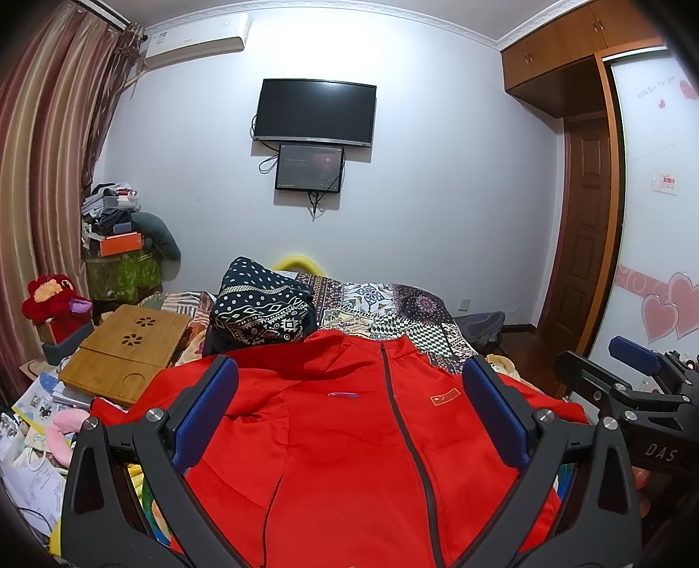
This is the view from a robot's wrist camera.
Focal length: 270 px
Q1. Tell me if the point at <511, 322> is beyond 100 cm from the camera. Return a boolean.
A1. True

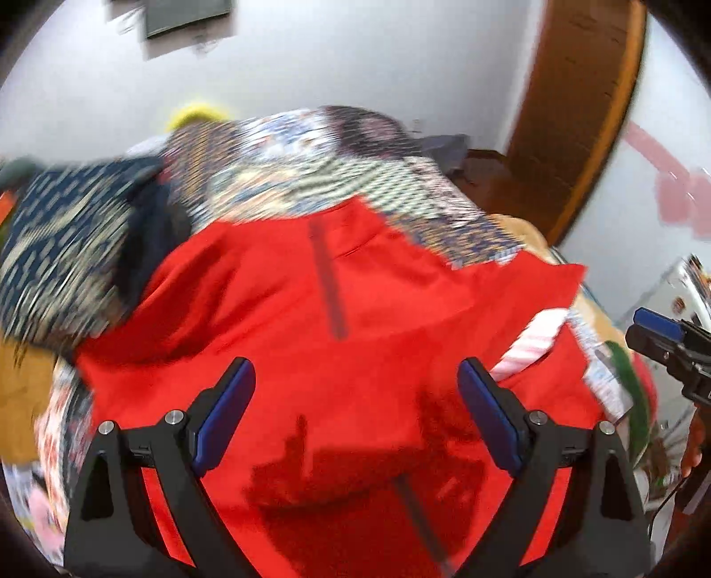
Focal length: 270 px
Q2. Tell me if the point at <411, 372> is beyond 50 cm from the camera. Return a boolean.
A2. False

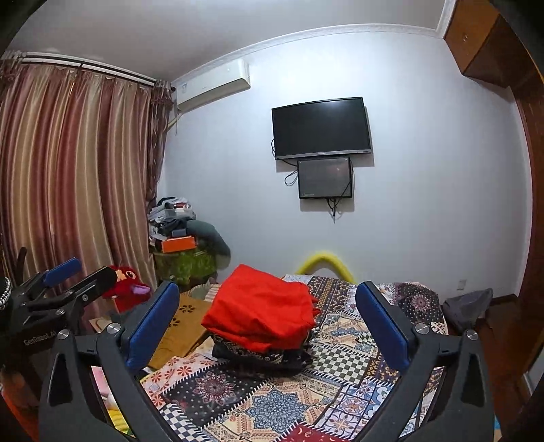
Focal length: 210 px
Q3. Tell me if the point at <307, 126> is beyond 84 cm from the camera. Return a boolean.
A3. True

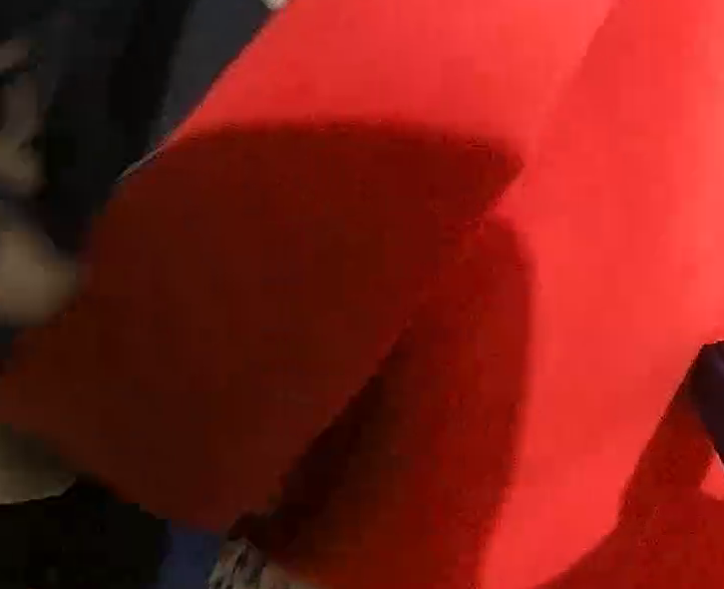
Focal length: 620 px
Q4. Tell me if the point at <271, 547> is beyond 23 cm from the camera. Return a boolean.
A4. False

